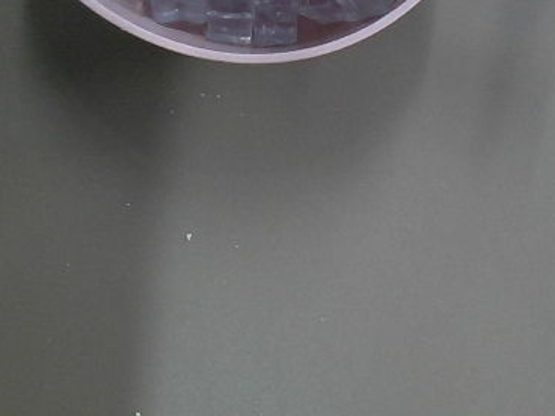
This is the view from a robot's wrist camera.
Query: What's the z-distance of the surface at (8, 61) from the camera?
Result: Looks like 36.6 centimeters.
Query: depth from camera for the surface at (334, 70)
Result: It's about 36.4 centimeters away.
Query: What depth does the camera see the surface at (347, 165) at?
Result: 36.6 centimeters, roughly.
